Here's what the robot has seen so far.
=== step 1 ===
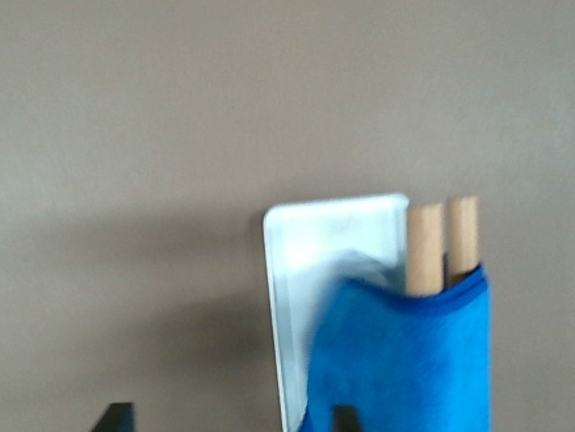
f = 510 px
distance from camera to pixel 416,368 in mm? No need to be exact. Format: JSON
{"result_mm": 229}
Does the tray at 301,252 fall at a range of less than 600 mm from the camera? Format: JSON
{"result": true}
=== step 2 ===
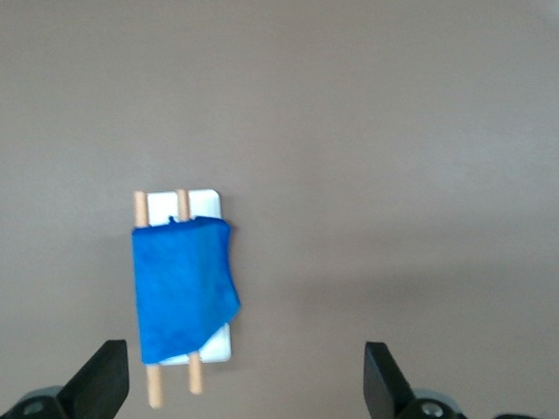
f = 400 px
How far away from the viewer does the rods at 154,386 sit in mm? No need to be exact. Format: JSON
{"result_mm": 442}
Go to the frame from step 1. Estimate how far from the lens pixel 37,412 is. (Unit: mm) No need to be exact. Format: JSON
{"result_mm": 295}
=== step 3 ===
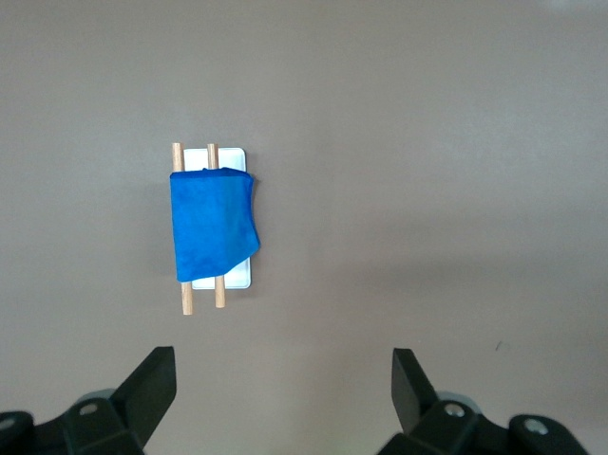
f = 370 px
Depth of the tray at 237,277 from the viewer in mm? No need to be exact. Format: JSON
{"result_mm": 644}
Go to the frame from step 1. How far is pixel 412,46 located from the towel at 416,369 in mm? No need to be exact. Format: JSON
{"result_mm": 246}
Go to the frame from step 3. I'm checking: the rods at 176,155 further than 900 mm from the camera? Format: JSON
{"result": false}
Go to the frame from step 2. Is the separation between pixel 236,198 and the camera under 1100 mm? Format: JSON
{"result": true}
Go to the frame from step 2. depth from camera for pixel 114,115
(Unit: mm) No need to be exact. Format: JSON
{"result_mm": 565}
